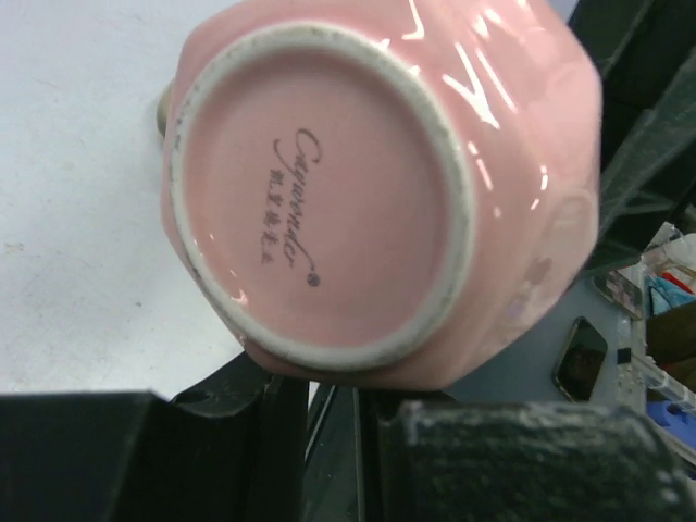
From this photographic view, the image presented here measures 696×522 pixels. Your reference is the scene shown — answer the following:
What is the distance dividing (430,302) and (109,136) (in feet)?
1.767

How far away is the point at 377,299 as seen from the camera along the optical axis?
0.075 m

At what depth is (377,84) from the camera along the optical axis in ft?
0.214

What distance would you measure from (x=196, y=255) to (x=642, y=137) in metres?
0.132

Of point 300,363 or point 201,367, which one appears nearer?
point 300,363

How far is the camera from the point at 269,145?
0.074 m

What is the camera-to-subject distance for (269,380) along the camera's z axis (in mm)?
84

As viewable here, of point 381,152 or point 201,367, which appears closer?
point 381,152

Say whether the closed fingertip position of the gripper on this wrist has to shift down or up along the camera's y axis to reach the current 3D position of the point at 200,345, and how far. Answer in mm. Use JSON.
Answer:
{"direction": "down", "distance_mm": 69}

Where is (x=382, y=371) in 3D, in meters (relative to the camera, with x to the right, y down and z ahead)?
(0.007, 0.019, 0.078)

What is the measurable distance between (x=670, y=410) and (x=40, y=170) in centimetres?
105.5

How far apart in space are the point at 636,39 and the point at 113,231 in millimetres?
476

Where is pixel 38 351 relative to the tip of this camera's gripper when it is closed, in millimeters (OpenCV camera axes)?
(-282, 63, 246)

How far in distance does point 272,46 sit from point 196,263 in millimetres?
40

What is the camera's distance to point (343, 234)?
7.4cm

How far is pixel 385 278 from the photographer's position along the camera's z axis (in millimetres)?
74

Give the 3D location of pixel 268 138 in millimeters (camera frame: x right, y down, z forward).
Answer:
(-13, -22, 74)

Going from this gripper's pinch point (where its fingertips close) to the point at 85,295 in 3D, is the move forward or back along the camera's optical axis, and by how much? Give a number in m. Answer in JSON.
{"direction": "forward", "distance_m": 0.280}

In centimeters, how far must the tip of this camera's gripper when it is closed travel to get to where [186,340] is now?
35.7

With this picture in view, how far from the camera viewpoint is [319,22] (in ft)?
0.215

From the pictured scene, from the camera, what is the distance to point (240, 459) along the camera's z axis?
4.4 centimetres

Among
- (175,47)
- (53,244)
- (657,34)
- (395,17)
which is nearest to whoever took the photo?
(395,17)

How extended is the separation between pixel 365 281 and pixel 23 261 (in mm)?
465

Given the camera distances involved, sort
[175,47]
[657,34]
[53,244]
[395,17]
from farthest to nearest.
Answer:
[175,47], [53,244], [657,34], [395,17]

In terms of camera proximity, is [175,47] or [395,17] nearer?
[395,17]

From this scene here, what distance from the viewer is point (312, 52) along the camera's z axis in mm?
66

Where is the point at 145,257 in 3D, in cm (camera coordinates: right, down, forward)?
(-22.1, -1.0, 46.8)
